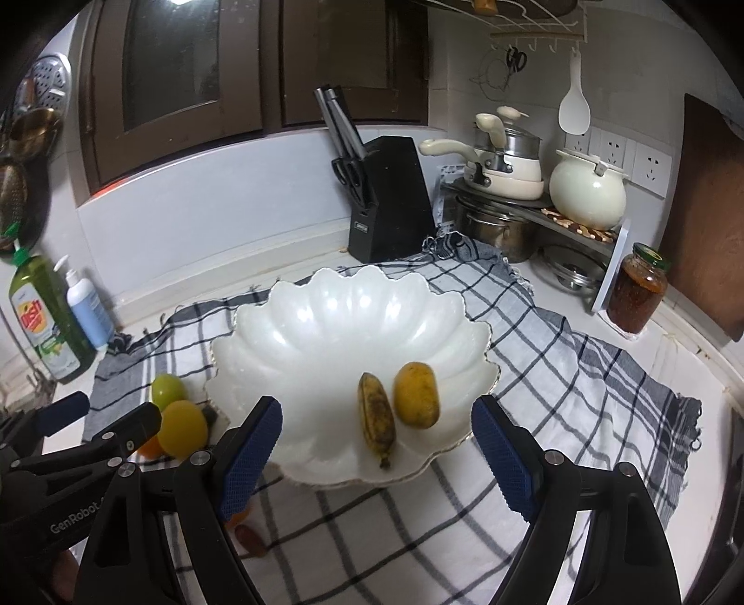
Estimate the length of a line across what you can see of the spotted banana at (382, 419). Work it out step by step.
True size ≈ 3.0 cm
Endpoints: (361, 423), (394, 418)
Size in the image = √((394 − 361)² + (423 − 418)²) = 33 px
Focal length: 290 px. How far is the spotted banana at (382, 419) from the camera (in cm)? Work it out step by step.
Distance = focal length × true size ÷ size in the image = 290 × 3.0 ÷ 33 = 26.4 cm
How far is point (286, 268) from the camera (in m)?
0.528
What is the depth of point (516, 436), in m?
0.079
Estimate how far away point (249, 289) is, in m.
0.473
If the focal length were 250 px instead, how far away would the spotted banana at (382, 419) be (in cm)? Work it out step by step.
Distance = focal length × true size ÷ size in the image = 250 × 3.0 ÷ 33 = 22.7 cm
